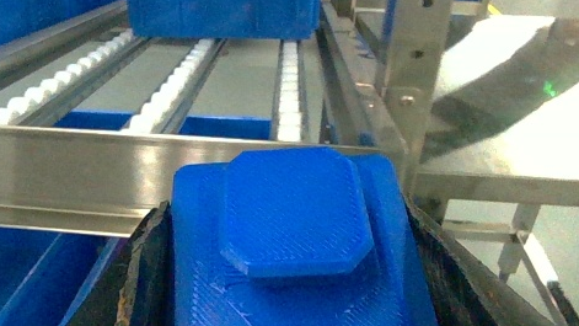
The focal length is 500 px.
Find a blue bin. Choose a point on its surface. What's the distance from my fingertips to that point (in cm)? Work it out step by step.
Where the fingertips would meet: at (283, 229), depth ~ 10.0 cm
Blue bin: at (304, 303), depth ~ 7.0 cm
Ahead = object depth - fingertip depth = 7.0 - 10.0 = -3.0 cm
Right of the fingertips ~ 0.0 cm
Down from the fingertips ~ 0.4 cm
Straight-line distance = sqrt(ahead**2 + right**2 + down**2) = sqrt((-3.0)**2 + 0.0**2 + 0.4**2) = 3.0 cm
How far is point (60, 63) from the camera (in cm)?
81.6
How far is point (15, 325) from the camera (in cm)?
74.7
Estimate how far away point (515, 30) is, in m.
1.022
